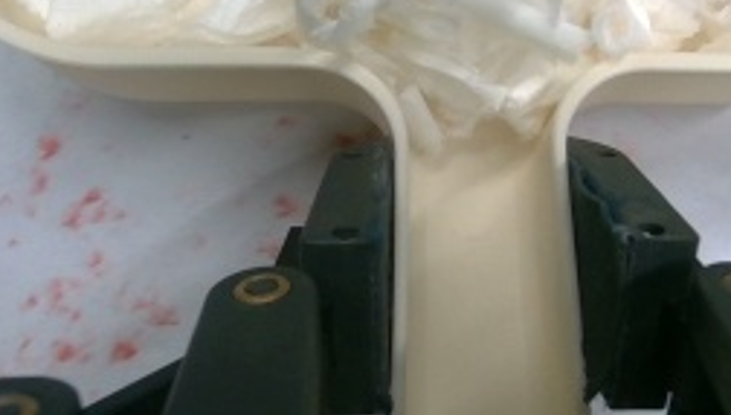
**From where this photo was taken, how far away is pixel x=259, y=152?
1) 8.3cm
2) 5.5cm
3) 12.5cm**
3) 12.5cm

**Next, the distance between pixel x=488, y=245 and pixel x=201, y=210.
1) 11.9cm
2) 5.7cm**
2) 5.7cm

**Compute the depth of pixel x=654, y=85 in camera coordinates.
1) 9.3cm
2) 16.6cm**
1) 9.3cm

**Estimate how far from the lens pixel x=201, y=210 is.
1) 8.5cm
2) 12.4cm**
2) 12.4cm

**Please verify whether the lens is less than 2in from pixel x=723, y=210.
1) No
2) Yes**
1) No

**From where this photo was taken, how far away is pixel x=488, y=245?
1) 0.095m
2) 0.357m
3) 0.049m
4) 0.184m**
1) 0.095m

